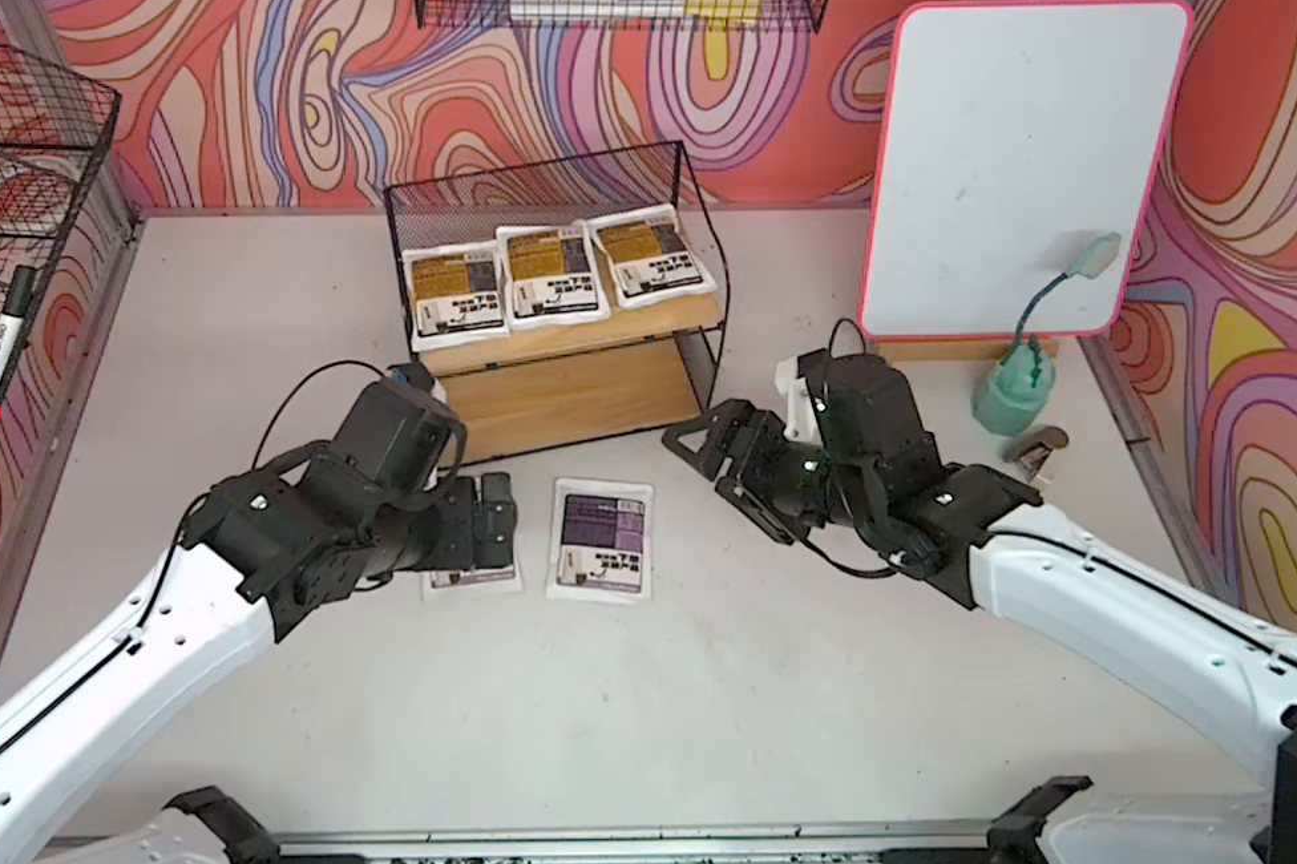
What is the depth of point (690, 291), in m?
0.918
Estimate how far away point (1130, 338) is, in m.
1.120
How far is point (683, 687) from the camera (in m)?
0.865
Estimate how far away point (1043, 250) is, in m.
1.010
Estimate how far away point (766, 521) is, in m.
0.764
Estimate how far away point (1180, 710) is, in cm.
49.0
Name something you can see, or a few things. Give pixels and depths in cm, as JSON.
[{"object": "pink framed whiteboard", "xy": [996, 161], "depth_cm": 96.3}]
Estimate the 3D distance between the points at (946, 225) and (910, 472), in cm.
42.0
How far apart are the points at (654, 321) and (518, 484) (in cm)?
23.0
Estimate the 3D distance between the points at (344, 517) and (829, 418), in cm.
32.8
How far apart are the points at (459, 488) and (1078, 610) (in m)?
0.385
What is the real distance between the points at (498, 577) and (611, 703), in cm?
15.1
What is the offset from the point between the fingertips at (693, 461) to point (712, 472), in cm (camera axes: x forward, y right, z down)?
-9.0, 0.2, -0.6
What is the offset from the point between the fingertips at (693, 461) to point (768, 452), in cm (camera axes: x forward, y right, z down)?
-9.0, 4.4, -2.2
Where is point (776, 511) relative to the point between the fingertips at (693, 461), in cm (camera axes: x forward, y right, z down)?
-9.0, 5.1, 2.3
